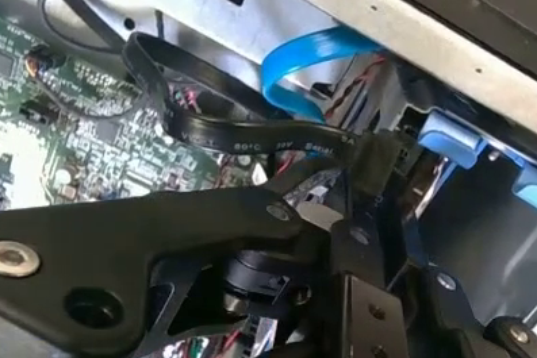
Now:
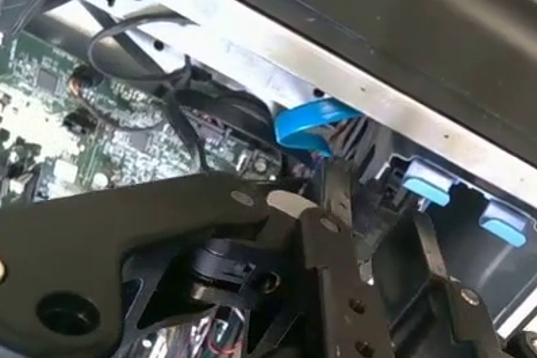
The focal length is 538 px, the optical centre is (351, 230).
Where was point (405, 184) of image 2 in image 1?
[420, 141]
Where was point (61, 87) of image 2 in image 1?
[17, 70]
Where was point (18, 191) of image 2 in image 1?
out of view
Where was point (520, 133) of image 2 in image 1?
out of view
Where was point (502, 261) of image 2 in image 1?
[531, 249]
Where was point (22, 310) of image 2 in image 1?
on the gripper
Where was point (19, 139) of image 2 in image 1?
out of view
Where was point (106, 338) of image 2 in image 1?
on the gripper
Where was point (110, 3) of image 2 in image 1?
out of view
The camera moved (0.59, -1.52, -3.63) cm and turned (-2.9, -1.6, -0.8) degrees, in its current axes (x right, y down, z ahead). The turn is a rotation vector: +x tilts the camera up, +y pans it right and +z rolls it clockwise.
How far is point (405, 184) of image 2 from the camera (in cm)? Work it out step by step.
In image 1: (420, 141)
Lens distortion: small
Corrected for the turn = (420, 141) rotated by (2.9, 1.6, 0.8) degrees = (438, 113)
Parallax in y = 113 − 184 = -71 px
Pixels from centre = 113 − 230 = -117 px
Depth = (focal length × move down − pixels from centre × move ahead) / parallax = (538 × (-1.52) − (-117) × (-3.63)) / (-71) = (-817.76 − 424.71) / (-71) = -1242.47 / (-71) = 17.5 cm
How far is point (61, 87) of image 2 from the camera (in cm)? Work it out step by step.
In image 1: (17, 70)
Lens distortion: small
Corrected for the turn = (17, 70) rotated by (2.9, 1.6, 0.8) degrees = (35, 38)
Parallax in y = 38 − 87 = -49 px
Pixels from centre = 38 − 230 = -192 px
Depth = (focal length × move down − pixels from centre × move ahead) / parallax = (538 × (-1.52) − (-192) × (-3.63)) / (-49) = (-817.76 − 696.96) / (-49) = -1514.72 / (-49) = 30.9 cm
